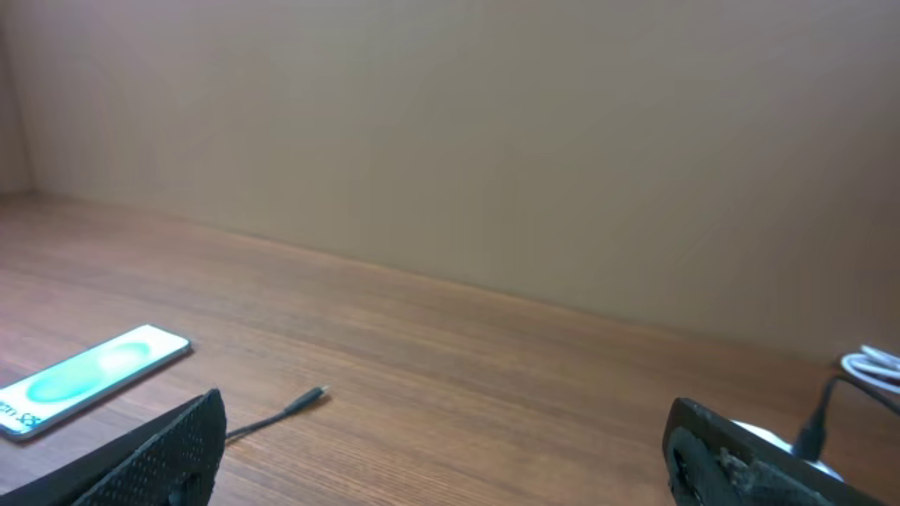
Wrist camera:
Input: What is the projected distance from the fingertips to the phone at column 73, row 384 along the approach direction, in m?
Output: Looks like 0.220 meters.
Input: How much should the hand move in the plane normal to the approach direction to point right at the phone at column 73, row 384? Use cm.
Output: The gripper should go 30.9 centimeters to the left and 18.3 centimeters down.
